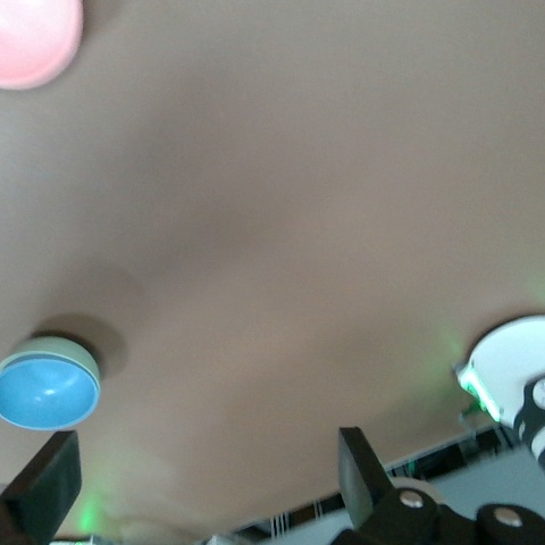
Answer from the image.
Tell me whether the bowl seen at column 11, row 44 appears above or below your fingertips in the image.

above

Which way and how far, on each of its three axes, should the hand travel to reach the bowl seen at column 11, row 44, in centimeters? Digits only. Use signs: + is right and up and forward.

(-18.7, 23.4, 24.8)

